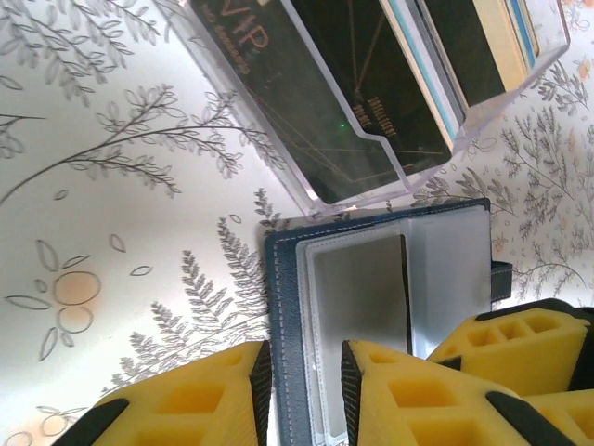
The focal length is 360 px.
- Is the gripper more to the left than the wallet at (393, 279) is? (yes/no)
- yes
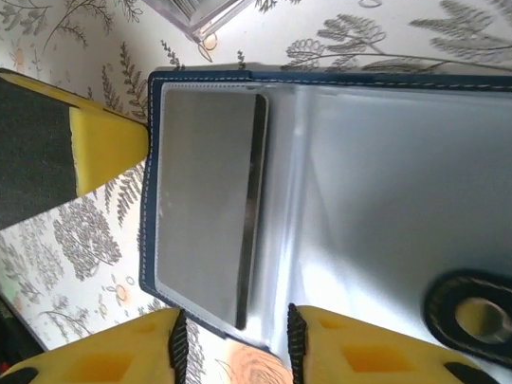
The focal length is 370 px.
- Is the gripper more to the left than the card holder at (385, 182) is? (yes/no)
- yes
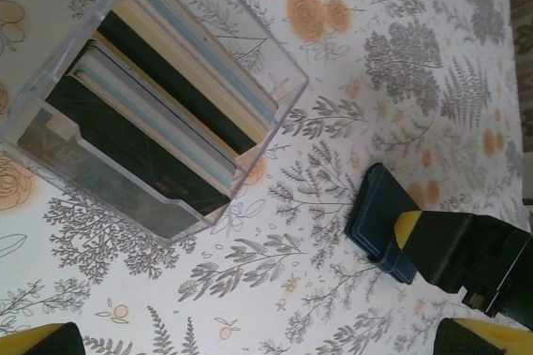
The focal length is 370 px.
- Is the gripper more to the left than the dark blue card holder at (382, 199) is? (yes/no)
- yes
